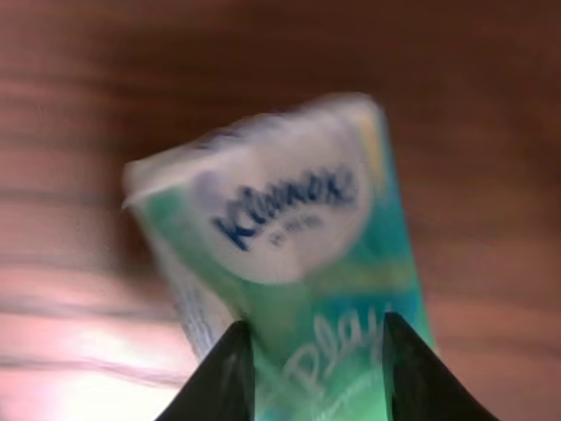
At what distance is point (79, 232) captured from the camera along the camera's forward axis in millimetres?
112

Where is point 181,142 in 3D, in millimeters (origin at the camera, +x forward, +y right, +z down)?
(112, -24, -16)

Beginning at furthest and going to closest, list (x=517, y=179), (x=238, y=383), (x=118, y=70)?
(x=517, y=179)
(x=118, y=70)
(x=238, y=383)

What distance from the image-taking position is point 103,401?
12.1 centimetres

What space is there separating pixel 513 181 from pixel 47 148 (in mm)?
122

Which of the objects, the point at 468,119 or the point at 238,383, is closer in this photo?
the point at 238,383

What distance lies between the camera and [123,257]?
0.12m

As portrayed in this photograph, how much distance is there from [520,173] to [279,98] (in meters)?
0.07

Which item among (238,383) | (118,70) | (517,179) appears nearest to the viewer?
(238,383)

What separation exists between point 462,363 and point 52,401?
113 mm

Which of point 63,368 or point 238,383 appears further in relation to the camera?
point 63,368

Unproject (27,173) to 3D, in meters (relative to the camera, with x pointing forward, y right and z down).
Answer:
(0.108, -0.057, -0.008)

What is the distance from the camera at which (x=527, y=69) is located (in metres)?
0.12

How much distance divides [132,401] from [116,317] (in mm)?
23

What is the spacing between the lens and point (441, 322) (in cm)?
13.5

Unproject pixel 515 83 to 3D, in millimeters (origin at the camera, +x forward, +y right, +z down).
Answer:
(124, 66, -35)

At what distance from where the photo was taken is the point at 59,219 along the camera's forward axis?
11.1 cm

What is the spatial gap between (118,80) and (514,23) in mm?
105

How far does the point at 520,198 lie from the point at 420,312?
0.146 ft

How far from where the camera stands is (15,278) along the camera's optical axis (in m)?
0.11

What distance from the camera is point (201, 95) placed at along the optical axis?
0.364ft

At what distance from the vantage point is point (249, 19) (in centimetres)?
11.0

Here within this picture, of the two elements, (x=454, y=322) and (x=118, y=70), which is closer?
(x=118, y=70)
